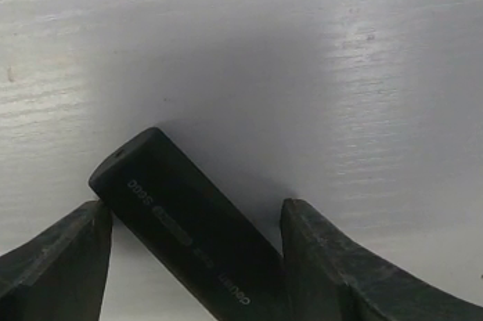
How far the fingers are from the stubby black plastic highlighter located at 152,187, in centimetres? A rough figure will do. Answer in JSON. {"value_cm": 2}
